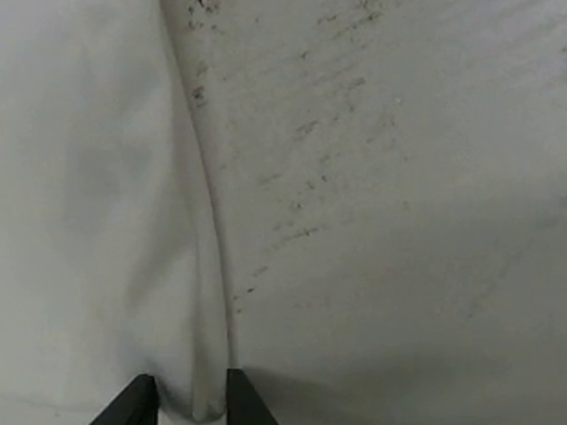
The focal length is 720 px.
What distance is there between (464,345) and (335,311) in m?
0.02

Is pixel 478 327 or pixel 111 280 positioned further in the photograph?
pixel 111 280

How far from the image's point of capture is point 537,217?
0.12 metres

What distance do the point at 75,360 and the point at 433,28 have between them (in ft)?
0.36

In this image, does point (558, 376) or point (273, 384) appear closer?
point (558, 376)

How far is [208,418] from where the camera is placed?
151 millimetres

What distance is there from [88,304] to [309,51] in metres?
0.08

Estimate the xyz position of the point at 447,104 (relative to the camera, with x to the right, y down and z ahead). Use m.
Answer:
(0.027, -0.017, 0.123)

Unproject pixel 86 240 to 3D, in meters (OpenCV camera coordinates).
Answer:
(-0.045, 0.006, 0.162)

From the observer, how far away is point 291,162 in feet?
0.45

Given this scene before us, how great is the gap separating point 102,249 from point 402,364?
2.80 inches

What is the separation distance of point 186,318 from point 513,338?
0.06 m

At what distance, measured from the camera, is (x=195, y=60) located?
0.14 metres

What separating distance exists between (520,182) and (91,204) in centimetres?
9.0

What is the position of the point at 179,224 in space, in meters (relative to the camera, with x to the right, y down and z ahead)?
(-0.022, 0.003, 0.149)

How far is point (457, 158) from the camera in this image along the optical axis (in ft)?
0.41

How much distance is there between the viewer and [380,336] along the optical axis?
13.3 centimetres

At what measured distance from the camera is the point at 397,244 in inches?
5.11

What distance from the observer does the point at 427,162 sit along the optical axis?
0.13 m

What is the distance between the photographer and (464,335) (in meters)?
0.13
